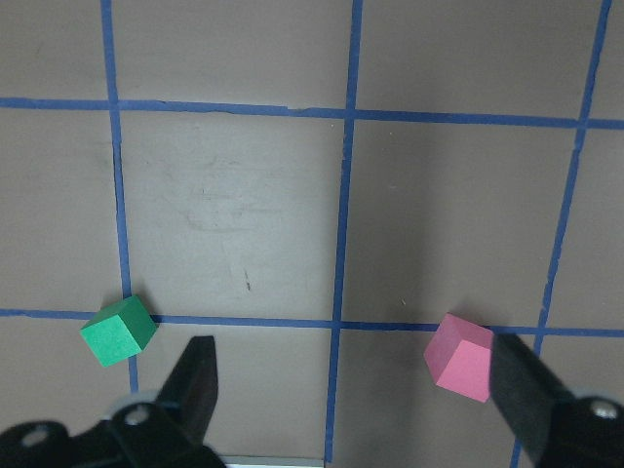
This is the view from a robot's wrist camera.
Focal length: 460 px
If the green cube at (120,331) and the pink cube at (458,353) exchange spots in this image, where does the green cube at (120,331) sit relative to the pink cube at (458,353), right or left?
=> Right
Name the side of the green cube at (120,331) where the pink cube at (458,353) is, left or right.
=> Right
